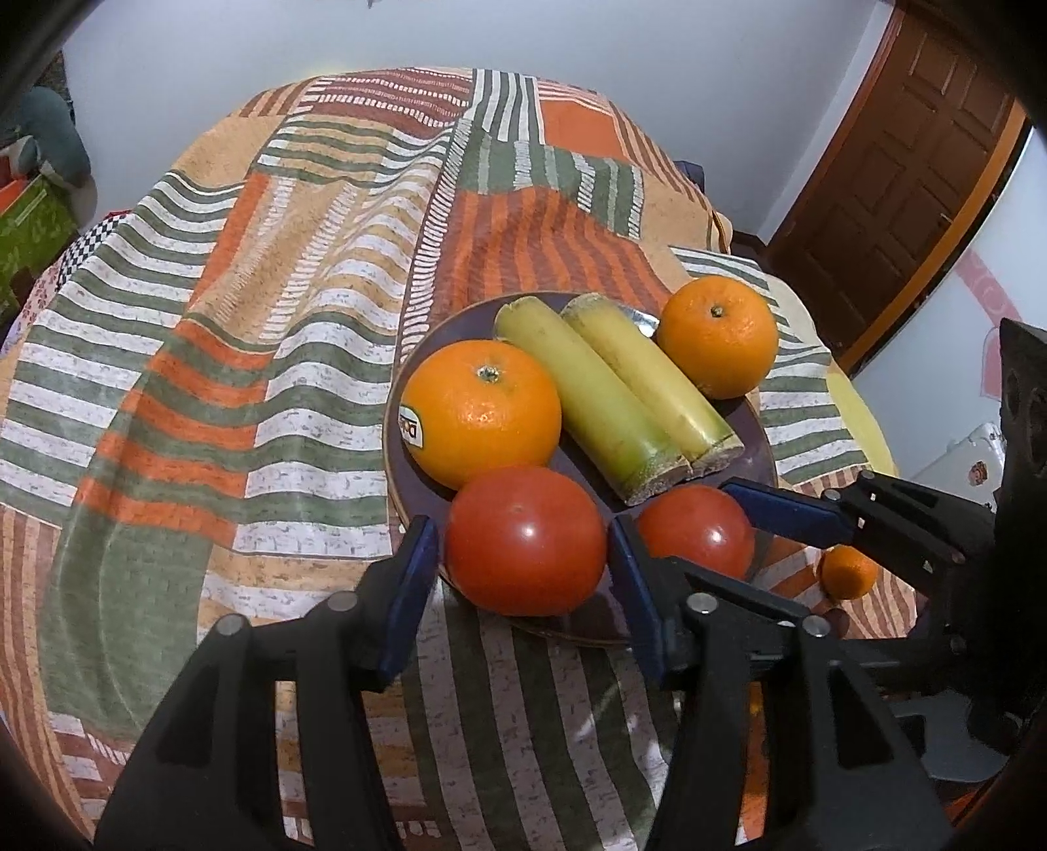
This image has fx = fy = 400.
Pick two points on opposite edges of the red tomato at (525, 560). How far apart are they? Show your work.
Actual size ≈ 4.3 cm
Edges: (525, 465), (525, 616)
Size in pixels = 616 - 465 = 151 px
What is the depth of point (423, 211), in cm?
25.3
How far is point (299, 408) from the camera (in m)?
0.16
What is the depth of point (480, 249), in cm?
24.6
